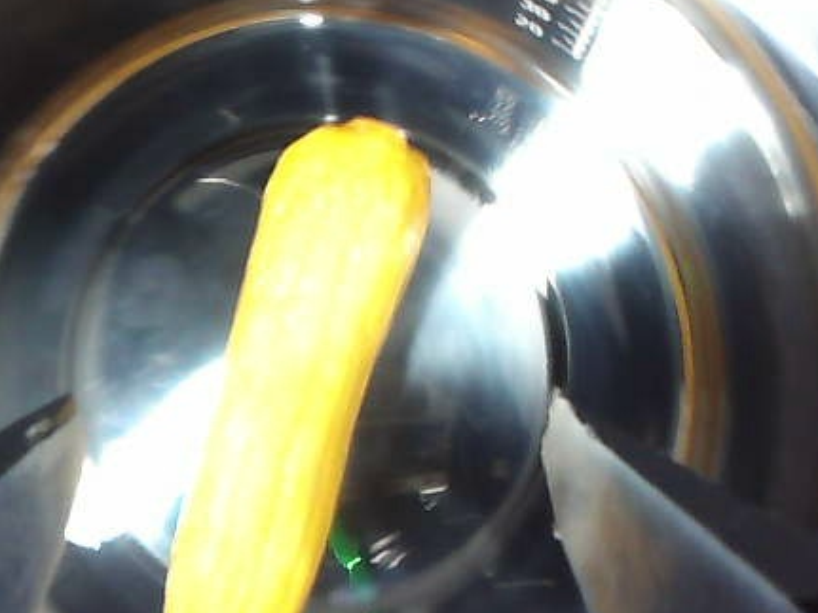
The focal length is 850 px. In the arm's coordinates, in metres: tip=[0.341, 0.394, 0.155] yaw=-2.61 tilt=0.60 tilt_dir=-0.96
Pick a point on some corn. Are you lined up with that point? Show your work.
Corn: at (344, 215)
Going straight down, the gripper lands at: (324, 426)
Error right in the picture ~ 0.004 m
Error up in the picture ~ 0.048 m
Picture right, in the arm's axes = (cos(yaw), sin(yaw)) = (cos(-2.61), sin(-2.61)) = (-0.862, -0.507)
Picture up, in the arm's axes = (-sin(yaw), cos(yaw)) = (0.507, -0.862)
Move = error right * picture right + error up * picture up = 0.004 * (-0.862, -0.507) + 0.048 * (0.507, -0.862) = (0.021, -0.043) m
Goal = tip + move = (0.341, 0.394) + (0.021, -0.043) = (0.362, 0.351) m
Length of the move = sqrt(0.021**2 + (-0.043)**2) = 0.048 m
Lined up (within 0.02 m)? 0.048 >= 0.02, so no
